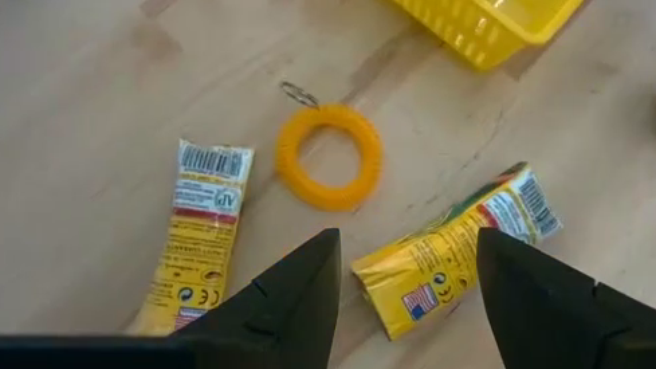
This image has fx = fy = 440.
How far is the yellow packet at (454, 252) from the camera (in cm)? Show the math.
Real span ≈ 8.9 cm
Opposite edges: (372, 302), (544, 199)
Span in the image = sqrt((544 - 372)^2 + (302 - 199)^2) = 200 px
Distance from the camera = focal length * real span / span in the image = 440 * 8.9 / 200 = 19.6 cm
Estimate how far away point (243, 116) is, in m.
0.214
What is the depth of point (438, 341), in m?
0.194
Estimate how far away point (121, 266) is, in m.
0.190
